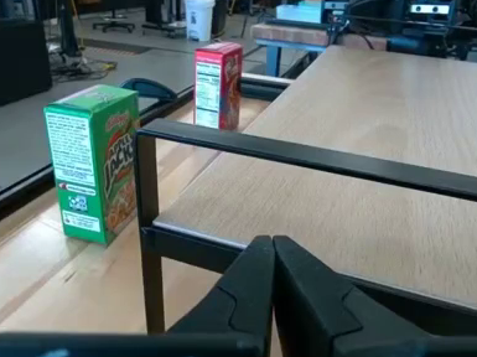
If this photo were flipped left-to-right, on which side would the green box @ (92, 119) appear, left or right?

right

To drag the green box @ (92, 119) away from the centre of the photo, which way should it be pulled, left or right?

left

